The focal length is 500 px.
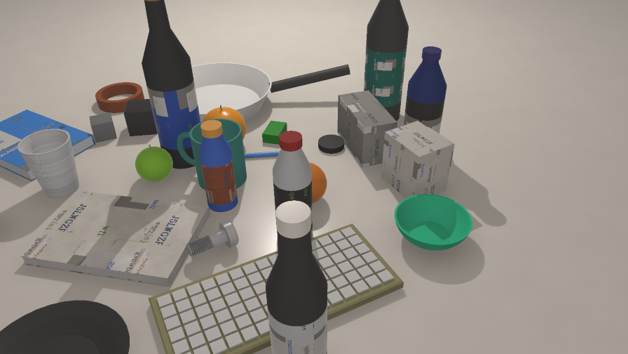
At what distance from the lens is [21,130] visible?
0.948m

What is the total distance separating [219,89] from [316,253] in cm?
57.3

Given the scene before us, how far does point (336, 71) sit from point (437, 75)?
0.291 meters

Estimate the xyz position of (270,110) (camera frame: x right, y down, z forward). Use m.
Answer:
(-0.091, -0.139, 1.048)

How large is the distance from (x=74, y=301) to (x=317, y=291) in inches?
13.31

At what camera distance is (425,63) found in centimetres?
80.0

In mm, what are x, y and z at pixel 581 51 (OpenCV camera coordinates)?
(688, -322, 1282)

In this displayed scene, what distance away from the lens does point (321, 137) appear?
3.079 ft

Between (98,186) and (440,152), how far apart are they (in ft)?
1.854

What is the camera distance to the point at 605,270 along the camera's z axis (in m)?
0.677

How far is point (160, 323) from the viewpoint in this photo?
59.8 centimetres

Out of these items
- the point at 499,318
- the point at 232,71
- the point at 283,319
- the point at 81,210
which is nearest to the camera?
the point at 283,319

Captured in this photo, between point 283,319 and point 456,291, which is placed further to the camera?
point 456,291

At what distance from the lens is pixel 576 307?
62.8 cm

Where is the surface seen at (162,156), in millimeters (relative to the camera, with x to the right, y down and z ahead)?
(-251, -33, 824)

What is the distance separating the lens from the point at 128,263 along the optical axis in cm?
67.5

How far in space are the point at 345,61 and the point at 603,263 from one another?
76.3 cm

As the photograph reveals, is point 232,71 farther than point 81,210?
Yes

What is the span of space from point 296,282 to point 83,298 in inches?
13.83

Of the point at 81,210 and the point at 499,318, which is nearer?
the point at 499,318

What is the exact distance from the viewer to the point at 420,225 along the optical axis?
2.452 ft

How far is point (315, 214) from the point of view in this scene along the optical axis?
77.7 centimetres

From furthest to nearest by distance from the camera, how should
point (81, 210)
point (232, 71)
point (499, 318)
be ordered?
point (232, 71), point (81, 210), point (499, 318)
